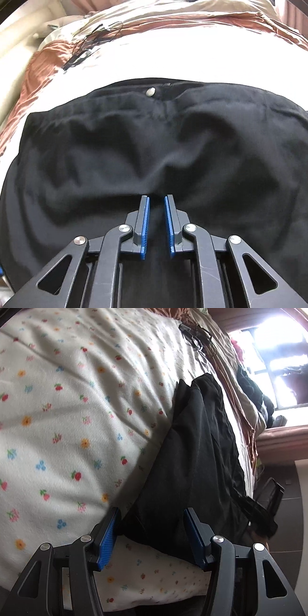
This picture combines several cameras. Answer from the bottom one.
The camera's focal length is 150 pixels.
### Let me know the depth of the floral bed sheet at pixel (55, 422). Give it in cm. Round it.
8 centimeters

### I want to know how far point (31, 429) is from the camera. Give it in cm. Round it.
7 centimeters

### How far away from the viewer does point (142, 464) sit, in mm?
146 millimeters

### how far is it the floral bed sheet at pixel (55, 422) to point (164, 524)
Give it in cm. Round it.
12 centimeters

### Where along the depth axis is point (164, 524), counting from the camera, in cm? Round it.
12 centimeters

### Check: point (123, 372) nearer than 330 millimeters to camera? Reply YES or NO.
YES

